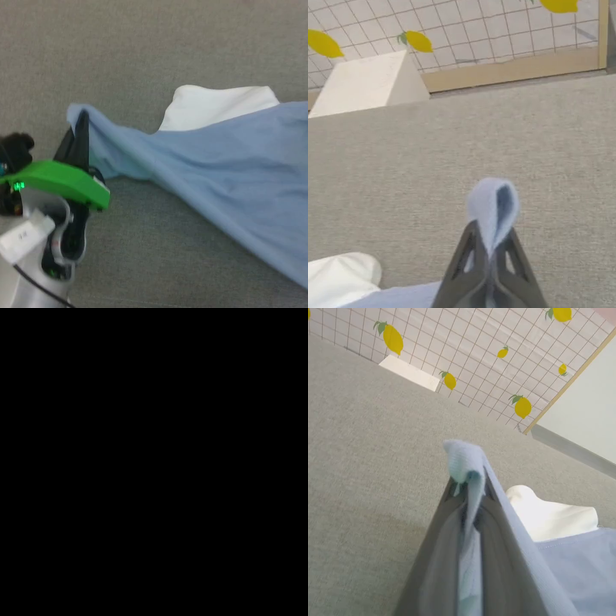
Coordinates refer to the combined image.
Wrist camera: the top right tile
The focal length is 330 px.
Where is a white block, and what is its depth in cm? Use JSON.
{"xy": [369, 83], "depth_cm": 78.0}
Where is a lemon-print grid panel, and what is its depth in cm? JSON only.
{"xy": [383, 5], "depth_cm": 72.1}
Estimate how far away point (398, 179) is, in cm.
27.1
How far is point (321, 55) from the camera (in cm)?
85.8
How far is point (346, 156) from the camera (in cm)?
31.0
